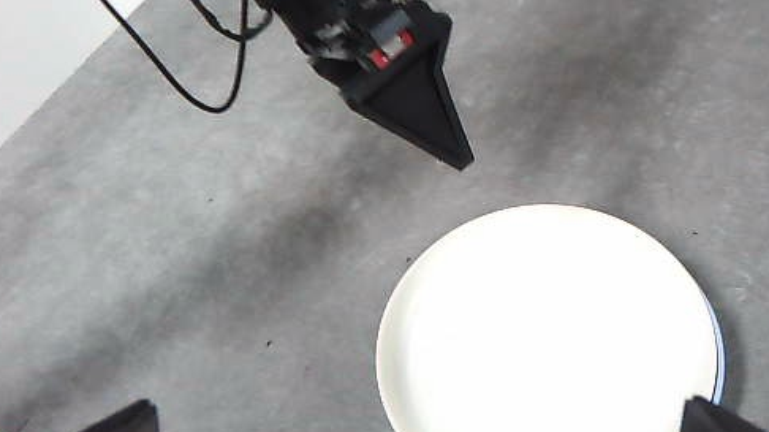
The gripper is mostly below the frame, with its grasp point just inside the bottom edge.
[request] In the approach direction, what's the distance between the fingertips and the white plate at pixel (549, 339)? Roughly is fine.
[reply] 31 centimeters
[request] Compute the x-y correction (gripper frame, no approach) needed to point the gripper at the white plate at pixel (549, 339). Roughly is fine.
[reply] right 8 centimeters / down 15 centimeters
